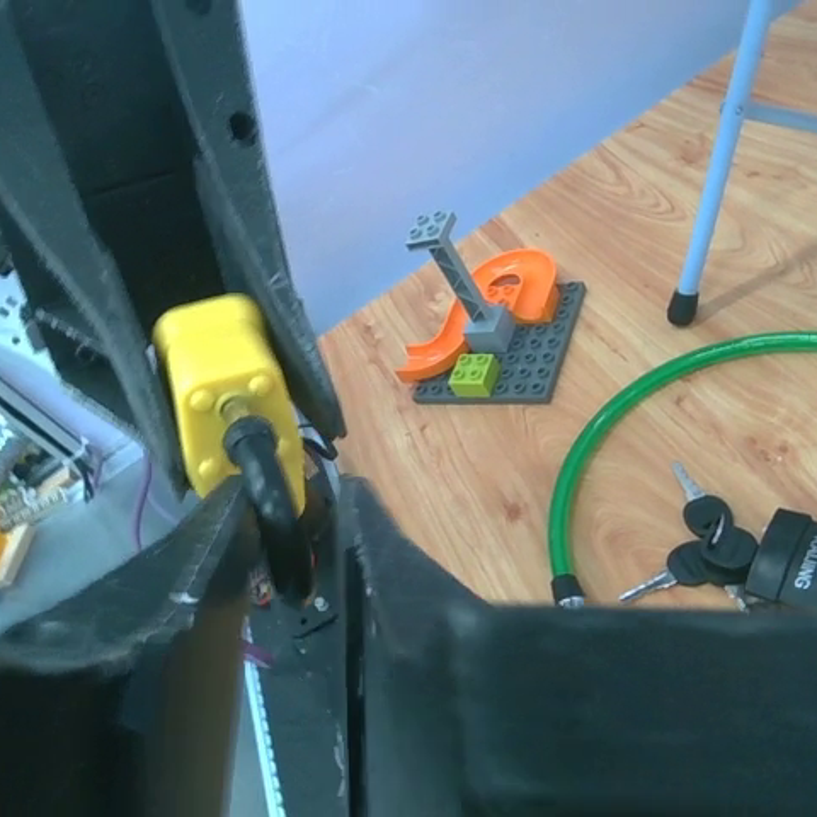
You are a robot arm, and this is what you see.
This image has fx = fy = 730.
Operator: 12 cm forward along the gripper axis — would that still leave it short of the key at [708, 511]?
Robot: Yes.
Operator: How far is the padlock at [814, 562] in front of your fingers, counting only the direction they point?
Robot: 0.100 m.
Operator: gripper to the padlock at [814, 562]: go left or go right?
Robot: Right.
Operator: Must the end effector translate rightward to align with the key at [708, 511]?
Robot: Yes.
